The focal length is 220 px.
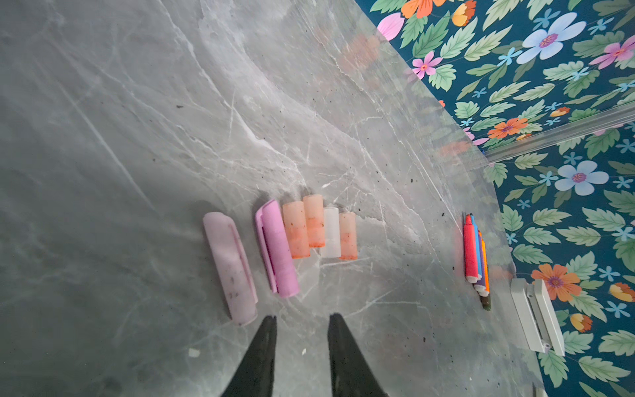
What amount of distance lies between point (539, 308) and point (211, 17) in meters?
0.758

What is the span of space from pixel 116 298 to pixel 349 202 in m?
0.172

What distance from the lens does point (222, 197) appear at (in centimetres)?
13.4

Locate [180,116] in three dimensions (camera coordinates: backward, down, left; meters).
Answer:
(-0.129, -0.046, 0.072)

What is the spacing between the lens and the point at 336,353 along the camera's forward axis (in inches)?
3.28

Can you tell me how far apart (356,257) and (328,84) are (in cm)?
16.7

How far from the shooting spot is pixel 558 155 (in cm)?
63.0

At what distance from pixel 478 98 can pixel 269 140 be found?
61.3 centimetres

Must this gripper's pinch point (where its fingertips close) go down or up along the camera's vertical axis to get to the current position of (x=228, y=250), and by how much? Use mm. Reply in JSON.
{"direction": "up", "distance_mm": 25}

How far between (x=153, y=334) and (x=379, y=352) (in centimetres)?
17.4

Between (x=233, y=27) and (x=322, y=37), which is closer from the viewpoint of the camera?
(x=233, y=27)

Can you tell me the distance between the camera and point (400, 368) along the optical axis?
8.03 inches

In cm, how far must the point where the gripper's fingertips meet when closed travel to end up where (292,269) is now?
4.7

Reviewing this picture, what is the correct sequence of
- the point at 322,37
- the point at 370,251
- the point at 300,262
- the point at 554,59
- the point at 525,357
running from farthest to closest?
1. the point at 525,357
2. the point at 554,59
3. the point at 322,37
4. the point at 370,251
5. the point at 300,262

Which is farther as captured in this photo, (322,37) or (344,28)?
(344,28)

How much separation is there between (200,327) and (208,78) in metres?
0.140

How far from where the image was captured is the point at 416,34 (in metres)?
0.403

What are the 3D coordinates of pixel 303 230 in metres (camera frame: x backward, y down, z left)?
(-0.151, 0.019, 0.001)

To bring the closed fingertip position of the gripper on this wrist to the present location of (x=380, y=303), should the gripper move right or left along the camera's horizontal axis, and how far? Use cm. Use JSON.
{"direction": "right", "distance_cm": 7.2}

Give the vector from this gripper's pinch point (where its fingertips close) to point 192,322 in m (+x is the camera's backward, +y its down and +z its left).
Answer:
(-0.017, 0.006, 0.055)

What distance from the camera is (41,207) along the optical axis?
8.8 centimetres

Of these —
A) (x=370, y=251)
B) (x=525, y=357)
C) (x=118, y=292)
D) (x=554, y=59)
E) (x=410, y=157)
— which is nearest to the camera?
(x=118, y=292)

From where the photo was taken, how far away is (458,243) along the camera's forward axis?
0.373 meters

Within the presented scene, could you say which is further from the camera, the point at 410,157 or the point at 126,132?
the point at 410,157

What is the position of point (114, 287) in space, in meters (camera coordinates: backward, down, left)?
(-0.096, 0.035, 0.082)

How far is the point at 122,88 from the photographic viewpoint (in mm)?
114

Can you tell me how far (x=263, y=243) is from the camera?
5.46 inches
